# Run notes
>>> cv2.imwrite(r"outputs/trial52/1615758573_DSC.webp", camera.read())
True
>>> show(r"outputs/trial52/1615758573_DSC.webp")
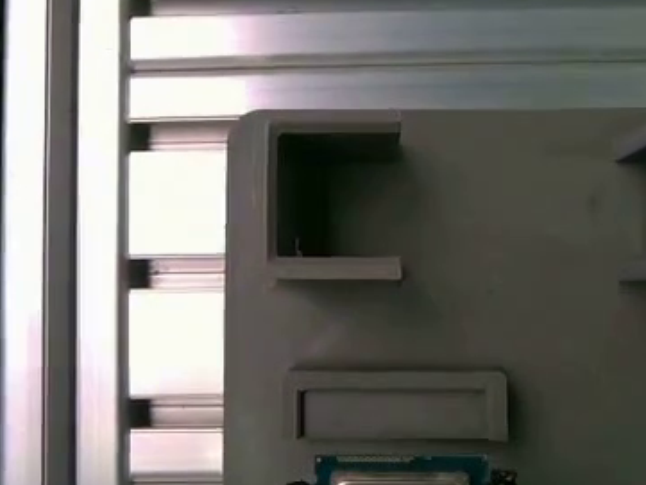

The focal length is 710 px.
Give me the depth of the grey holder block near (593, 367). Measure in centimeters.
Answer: 18.9
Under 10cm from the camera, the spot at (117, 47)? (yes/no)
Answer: No.
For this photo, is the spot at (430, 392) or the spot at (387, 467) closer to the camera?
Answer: spot at (387, 467)
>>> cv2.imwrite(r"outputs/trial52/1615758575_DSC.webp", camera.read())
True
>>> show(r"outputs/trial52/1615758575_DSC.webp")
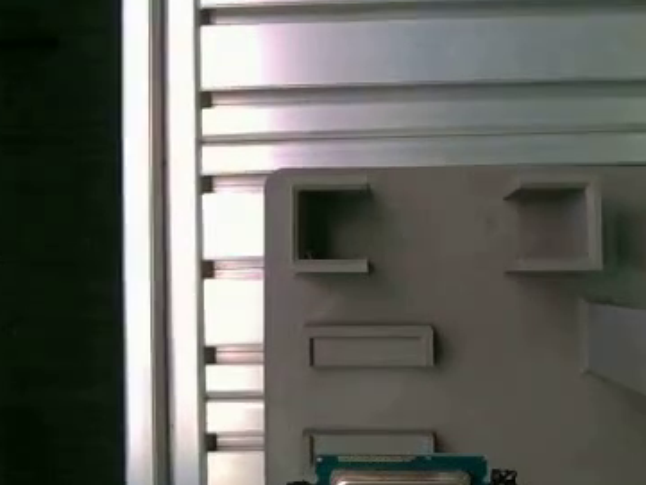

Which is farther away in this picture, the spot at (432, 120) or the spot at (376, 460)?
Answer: spot at (432, 120)
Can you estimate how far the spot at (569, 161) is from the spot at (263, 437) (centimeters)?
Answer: 18.9
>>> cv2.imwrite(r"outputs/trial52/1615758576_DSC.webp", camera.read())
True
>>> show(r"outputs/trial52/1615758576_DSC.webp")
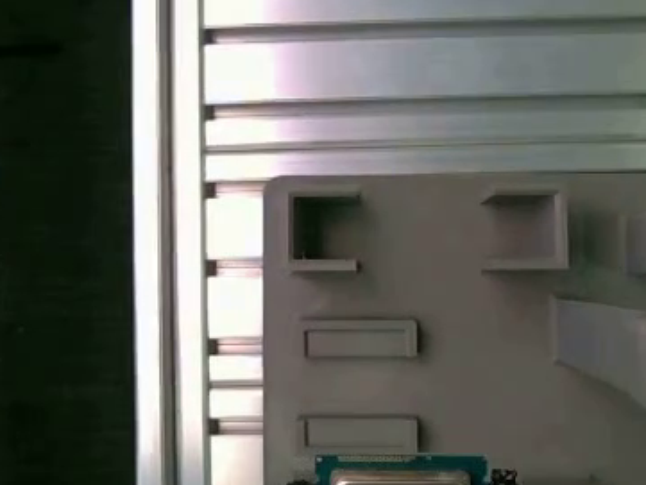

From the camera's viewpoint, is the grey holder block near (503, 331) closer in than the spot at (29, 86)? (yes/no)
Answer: Yes.
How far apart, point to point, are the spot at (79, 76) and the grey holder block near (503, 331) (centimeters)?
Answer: 109.2
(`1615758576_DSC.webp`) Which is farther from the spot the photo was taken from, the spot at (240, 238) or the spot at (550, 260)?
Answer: spot at (240, 238)
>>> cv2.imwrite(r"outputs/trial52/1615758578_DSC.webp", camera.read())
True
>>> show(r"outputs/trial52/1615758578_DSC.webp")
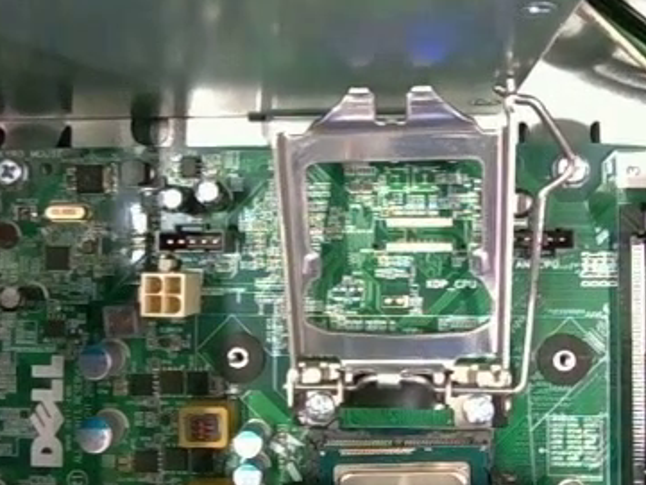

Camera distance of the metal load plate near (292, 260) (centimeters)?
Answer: 15.0
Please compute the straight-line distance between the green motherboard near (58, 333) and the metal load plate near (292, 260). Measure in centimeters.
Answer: 6.3
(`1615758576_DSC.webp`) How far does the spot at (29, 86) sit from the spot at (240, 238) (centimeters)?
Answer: 104.7
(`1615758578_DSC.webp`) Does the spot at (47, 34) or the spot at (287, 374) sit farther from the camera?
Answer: spot at (287, 374)
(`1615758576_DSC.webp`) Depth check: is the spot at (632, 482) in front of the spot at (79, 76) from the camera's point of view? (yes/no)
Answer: Yes.
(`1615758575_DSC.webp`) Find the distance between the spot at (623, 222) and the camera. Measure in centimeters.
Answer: 31.3
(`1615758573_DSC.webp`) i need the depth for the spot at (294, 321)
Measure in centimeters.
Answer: 19.6
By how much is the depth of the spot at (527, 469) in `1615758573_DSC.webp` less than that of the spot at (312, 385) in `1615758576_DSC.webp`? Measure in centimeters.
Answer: 16.1
